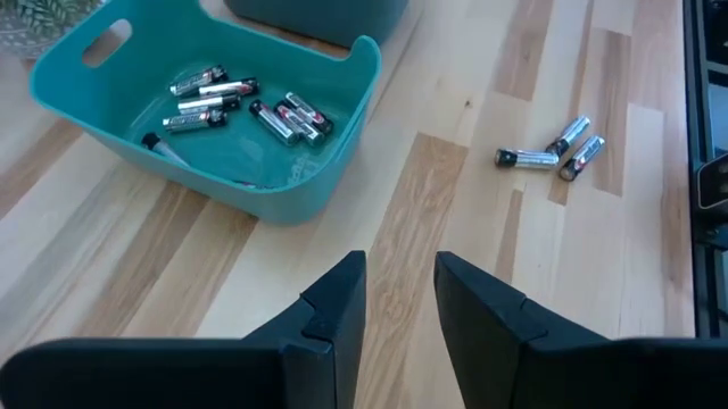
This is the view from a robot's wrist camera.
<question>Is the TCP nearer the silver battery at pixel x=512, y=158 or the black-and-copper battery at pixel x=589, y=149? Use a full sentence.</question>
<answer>Considering the silver battery at pixel x=512, y=158 and the black-and-copper battery at pixel x=589, y=149, the one nearest the gripper tips turns out to be the silver battery.</answer>
